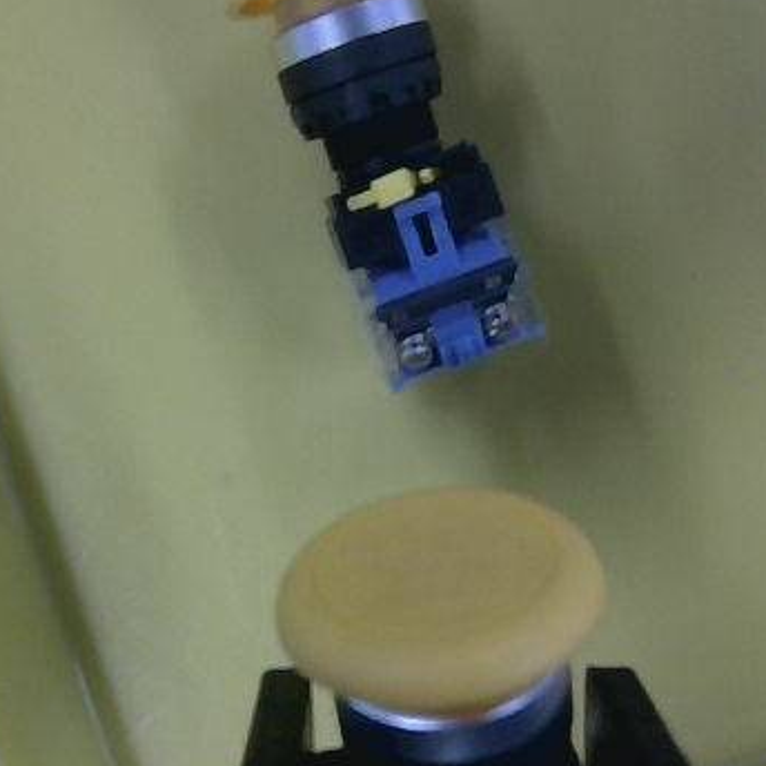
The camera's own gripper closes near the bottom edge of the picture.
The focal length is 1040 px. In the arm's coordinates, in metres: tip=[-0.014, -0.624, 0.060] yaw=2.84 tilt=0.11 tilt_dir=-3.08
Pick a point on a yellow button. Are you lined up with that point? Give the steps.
Yellow button: at (435, 602)
Going straight down, the gripper lands at: (448, 729)
Error right in the picture ≈ -0.005 m
Error up in the picture ≈ 0.028 m
Picture right, in the arm's axes = (cos(yaw), sin(yaw)) = (cos(2.84), sin(2.84)) = (-0.955, 0.297)
Picture up, in the arm's axes = (-sin(yaw), cos(yaw)) = (-0.297, -0.955)
Move = error right × picture right + error up × picture up = -0.005 × (-0.955, 0.297) + 0.028 × (-0.297, -0.955) = (-0.004, -0.028) m
Target = tip + move = (-0.014, -0.624) + (-0.004, -0.028) = (-0.018, -0.652) m
Distance to move = √((-0.004)² + (-0.028)²) = 0.028 m
Lined up (within 0.02 m)? 0.028 ≥ 0.02, so no
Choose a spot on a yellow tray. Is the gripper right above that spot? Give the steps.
Yellow tray: at (760, 65)
Going straight down, the gripper lands at: (448, 729)
Error right in the picture ≈ 0.078 m
Error up in the picture ≈ 0.112 m
Picture right, in the arm's axes = (cos(yaw), sin(yaw)) = (cos(2.84), sin(2.84)) = (-0.955, 0.297)
Picture up, in the arm's axes = (-sin(yaw), cos(yaw)) = (-0.297, -0.955)
Move = error right × picture right + error up × picture up = 0.078 × (-0.955, 0.297) + 0.112 × (-0.297, -0.955) = (-0.108, -0.084) m
Target = tip + move = (-0.014, -0.624) + (-0.108, -0.084) = (-0.122, -0.708) m
Distance to move = √((-0.108)² + (-0.084)²) = 0.137 m
Lined up (within 0.02 m)? 0.137 ≥ 0.02, so no
